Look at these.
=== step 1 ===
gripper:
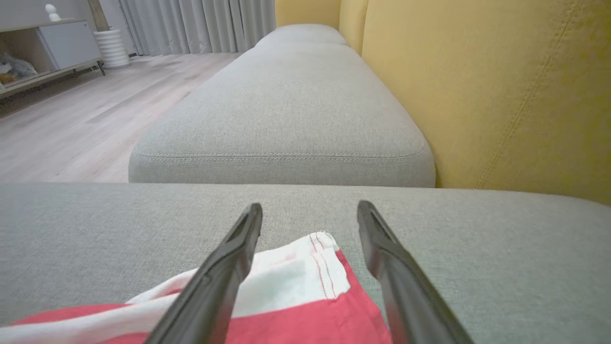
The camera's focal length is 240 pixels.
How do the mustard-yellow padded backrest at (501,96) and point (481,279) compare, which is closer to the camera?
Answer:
point (481,279)
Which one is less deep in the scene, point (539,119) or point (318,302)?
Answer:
point (318,302)
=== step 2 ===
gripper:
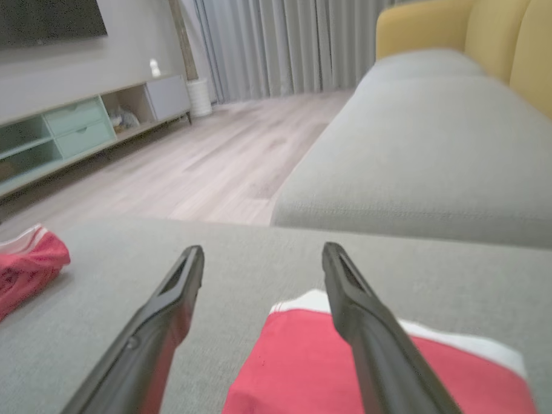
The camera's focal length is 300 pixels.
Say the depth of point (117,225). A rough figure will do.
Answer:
approx. 49cm
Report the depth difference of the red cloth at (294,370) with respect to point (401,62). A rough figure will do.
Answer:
approx. -166cm
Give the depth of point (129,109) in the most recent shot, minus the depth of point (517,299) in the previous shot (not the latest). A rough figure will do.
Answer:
248cm
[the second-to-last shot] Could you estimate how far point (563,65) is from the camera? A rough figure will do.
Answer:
approx. 25cm
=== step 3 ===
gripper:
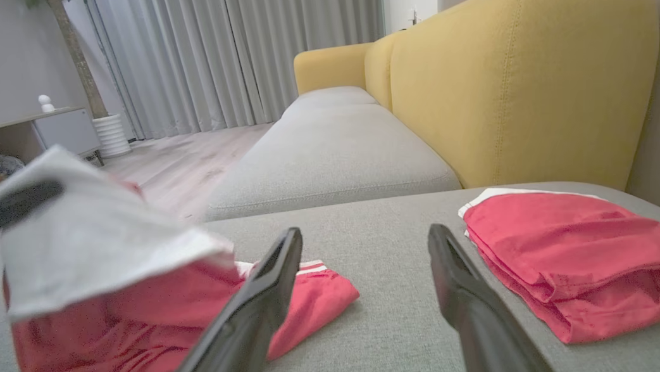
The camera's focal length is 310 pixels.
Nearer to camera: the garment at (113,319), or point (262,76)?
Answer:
the garment at (113,319)
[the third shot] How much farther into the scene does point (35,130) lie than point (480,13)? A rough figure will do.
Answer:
approx. 167cm
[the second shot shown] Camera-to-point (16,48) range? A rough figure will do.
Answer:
approx. 181cm
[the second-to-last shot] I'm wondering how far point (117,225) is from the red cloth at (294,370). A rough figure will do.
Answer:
approx. 43cm
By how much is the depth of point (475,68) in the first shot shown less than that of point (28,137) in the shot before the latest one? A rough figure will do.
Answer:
155cm
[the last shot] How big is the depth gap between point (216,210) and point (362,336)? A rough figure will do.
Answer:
approx. 43cm
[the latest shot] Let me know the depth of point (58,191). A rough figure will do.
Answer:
approx. 21cm
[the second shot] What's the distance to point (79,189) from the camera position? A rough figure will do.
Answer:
approx. 188cm
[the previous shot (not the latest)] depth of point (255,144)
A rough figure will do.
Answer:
approx. 210cm
